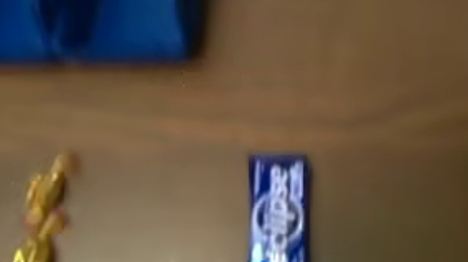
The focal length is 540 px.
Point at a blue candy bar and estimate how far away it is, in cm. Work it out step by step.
Location: (279, 173)
Endpoints: (251, 219), (305, 219)
Span in the image = 305 - 251 = 54 px
True span ~ 3.3 cm
Depth = focal length * true span / span in the image = 540 * 3.3 / 54 = 33.0 cm
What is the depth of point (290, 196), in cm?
33.3
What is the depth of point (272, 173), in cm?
33.9
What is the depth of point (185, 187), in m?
0.363
